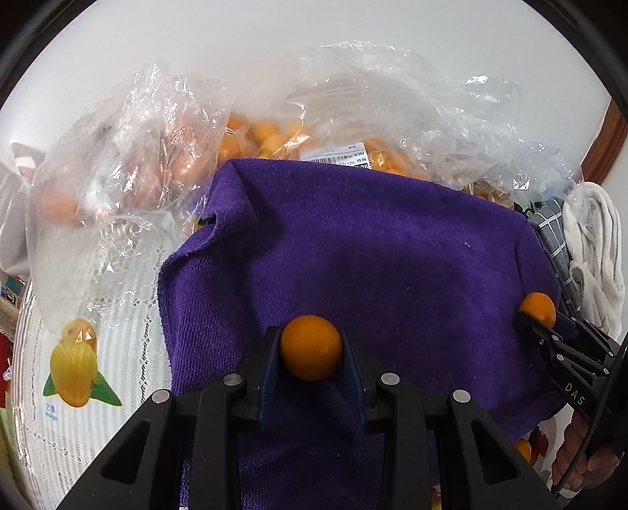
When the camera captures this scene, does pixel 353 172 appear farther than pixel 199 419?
Yes

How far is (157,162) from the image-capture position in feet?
0.447

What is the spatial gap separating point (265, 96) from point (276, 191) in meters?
0.094

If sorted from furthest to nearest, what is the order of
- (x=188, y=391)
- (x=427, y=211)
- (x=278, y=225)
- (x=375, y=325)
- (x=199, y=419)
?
(x=427, y=211) → (x=278, y=225) → (x=375, y=325) → (x=188, y=391) → (x=199, y=419)

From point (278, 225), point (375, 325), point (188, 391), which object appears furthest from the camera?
point (278, 225)

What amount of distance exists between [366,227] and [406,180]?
0.176 feet

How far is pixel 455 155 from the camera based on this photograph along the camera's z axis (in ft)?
0.613

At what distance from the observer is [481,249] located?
197 millimetres

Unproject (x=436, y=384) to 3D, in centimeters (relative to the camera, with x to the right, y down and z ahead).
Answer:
(8.0, 7.1, 12.5)

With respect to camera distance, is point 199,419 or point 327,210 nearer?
point 199,419

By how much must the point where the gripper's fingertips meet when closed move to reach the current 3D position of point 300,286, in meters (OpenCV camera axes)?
(-0.005, -0.026, 0.018)

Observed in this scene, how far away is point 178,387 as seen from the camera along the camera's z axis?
3.21 inches

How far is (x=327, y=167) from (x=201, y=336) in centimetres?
14.0

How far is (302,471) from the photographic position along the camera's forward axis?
0.086 m

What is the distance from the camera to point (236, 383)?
0.073 m

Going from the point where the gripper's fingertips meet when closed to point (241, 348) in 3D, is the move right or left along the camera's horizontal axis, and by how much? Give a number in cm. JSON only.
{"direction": "left", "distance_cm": 3.2}

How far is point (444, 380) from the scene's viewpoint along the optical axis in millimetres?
127

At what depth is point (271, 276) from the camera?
14.9 cm

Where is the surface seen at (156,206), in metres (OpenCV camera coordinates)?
(-0.108, -0.046, 0.140)

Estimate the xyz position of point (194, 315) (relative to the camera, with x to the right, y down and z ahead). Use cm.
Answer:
(-5.2, 1.9, 9.9)

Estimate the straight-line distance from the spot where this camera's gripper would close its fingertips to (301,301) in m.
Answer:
0.022

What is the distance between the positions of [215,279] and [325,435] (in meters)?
0.096

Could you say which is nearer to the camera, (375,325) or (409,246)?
(375,325)

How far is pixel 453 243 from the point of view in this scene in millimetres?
193

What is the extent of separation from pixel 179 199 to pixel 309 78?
5.65 inches

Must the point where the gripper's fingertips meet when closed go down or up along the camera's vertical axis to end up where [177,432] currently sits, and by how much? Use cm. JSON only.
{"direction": "down", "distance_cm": 1.6}

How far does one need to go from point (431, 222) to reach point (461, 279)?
0.059m
